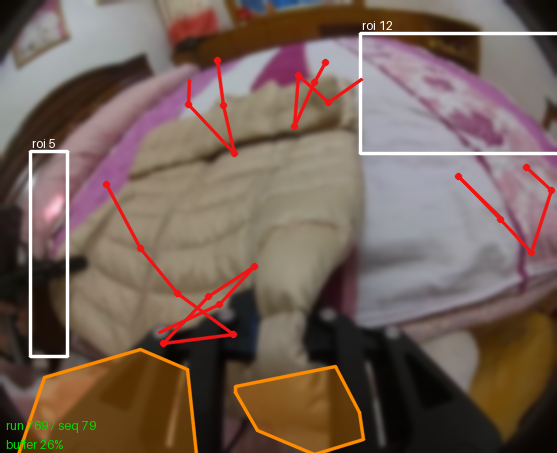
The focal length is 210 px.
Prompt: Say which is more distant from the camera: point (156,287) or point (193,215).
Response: point (193,215)

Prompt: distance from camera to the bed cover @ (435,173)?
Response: 192 mm

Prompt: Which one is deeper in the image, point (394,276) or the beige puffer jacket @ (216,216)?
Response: the beige puffer jacket @ (216,216)

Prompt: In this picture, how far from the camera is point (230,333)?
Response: 73 mm

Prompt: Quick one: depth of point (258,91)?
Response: 329 mm

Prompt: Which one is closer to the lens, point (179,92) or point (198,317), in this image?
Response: point (198,317)

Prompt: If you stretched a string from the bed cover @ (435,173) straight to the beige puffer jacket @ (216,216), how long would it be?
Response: 251 mm

